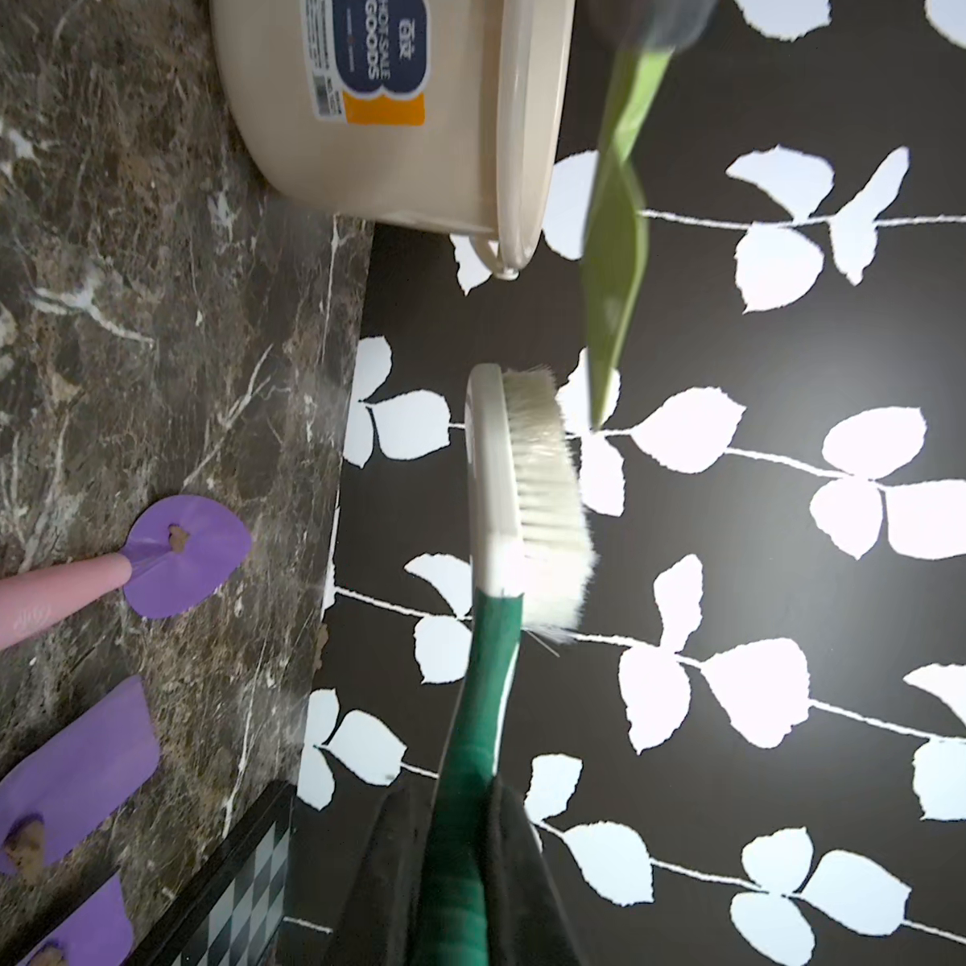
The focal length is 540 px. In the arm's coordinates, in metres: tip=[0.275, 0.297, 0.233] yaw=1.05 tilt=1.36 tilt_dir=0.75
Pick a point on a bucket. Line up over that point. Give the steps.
Bucket: pixel (393, 102)
Where the gripper would land: (445, 805)
Gap right in the image ≈ 0.274 m (measured parallel to the ground, though from here the point appears left of the landing spot)
Gap up in the image ≈ 0.050 m
Image right, in the arm's axes = (cos(yaw), sin(yaw)) = (cos(1.05), sin(1.05)) = (0.498, 0.867)
Image up, in the arm's axes = (-sin(yaw), cos(yaw)) = (-0.867, 0.498)
Move = gap right × image right + gap up × image up = 0.274 × (0.498, 0.867) + 0.050 × (-0.867, 0.498) = (0.093, 0.262) m
New position = tip + move = (0.275, 0.297) + (0.093, 0.262) = (0.368, 0.559) m
Length of the move = √(0.093² + 0.262²) = 0.278 m
Lined up to begin with (within 0.02 m)? 0.278 ≥ 0.02, so no
